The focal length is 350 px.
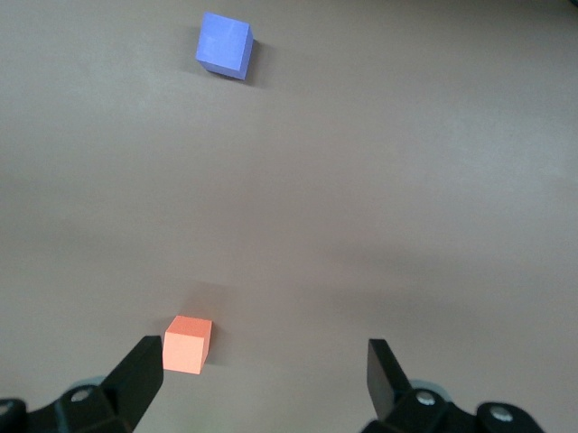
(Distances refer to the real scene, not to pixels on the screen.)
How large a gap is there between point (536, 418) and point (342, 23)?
762 millimetres

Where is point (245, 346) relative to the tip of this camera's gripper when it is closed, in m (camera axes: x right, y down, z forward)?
(-0.068, 0.162, 0.435)

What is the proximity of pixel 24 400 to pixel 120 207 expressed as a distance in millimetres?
393

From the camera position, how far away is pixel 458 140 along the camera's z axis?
0.542 m

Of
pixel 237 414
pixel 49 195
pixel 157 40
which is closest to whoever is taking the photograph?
pixel 157 40

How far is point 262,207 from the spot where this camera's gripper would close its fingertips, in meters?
0.400

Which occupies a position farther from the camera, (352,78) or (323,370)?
(323,370)

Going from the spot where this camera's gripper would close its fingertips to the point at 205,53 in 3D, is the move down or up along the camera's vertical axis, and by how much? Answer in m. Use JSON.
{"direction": "up", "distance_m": 0.275}

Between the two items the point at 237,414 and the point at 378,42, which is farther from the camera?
the point at 237,414

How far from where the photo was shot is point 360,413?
62.7 cm

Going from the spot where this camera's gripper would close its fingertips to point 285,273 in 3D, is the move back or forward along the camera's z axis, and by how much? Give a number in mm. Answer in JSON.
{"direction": "forward", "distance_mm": 412}

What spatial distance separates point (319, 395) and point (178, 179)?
44.6 cm

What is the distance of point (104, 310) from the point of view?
581 mm

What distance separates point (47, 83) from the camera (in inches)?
20.23

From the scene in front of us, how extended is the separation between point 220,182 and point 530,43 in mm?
513

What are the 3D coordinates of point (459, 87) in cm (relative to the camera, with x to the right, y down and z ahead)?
(25.6, -20.0, 52.8)

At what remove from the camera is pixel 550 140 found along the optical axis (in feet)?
1.789

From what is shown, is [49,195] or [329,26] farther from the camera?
[49,195]

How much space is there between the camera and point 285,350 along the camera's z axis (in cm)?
60.1

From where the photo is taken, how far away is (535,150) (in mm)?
547

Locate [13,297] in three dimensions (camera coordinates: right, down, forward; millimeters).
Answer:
(-459, 131, 572)

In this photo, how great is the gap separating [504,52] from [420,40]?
0.130 metres

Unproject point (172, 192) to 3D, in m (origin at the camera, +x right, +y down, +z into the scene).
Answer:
(-0.187, -0.040, 0.548)

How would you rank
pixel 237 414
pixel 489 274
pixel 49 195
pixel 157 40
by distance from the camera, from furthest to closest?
pixel 237 414, pixel 489 274, pixel 49 195, pixel 157 40

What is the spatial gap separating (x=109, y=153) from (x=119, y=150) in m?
0.017

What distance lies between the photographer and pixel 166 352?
53.3 cm

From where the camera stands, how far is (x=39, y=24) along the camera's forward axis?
1.639 feet
